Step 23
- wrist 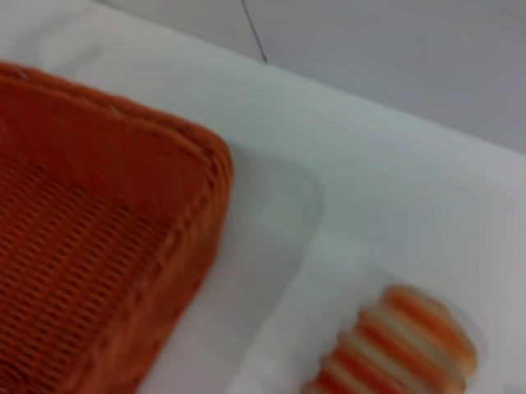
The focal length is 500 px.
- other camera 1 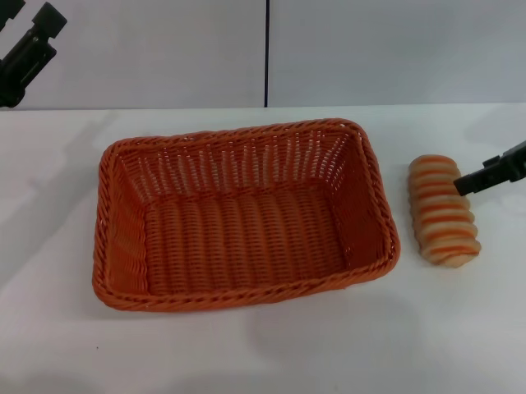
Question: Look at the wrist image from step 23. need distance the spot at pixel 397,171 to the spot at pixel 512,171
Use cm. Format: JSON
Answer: {"result_cm": 6.6}

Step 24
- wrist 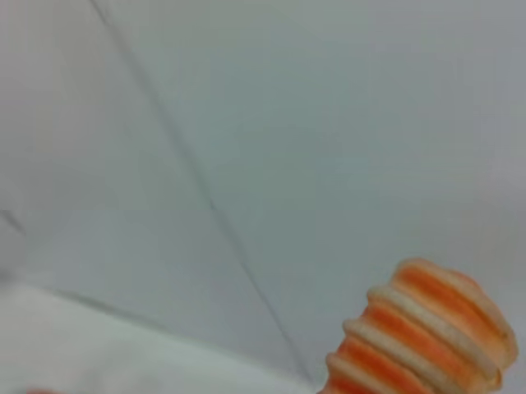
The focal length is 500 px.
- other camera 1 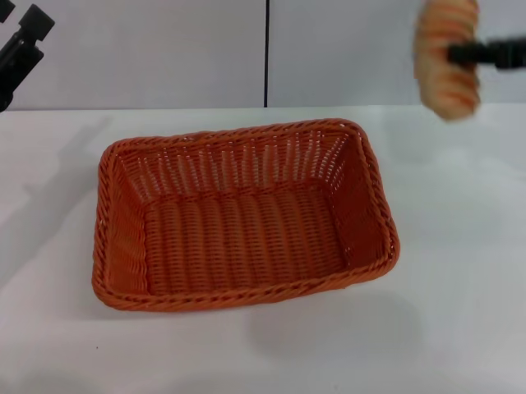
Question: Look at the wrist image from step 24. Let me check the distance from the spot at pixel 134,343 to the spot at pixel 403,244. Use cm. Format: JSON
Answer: {"result_cm": 39.0}

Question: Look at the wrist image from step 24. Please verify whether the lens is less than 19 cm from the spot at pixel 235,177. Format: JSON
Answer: {"result": false}

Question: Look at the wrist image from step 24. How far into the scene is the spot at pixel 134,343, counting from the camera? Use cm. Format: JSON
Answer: {"result_cm": 56.9}

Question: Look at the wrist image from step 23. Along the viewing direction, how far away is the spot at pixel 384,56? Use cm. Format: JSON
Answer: {"result_cm": 30.7}

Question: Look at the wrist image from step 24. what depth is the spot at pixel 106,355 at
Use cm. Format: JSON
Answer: {"result_cm": 57.0}

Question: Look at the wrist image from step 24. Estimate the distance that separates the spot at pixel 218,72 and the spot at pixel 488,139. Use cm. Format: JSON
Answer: {"result_cm": 15.2}

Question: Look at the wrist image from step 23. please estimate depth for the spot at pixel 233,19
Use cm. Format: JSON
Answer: {"result_cm": 37.3}

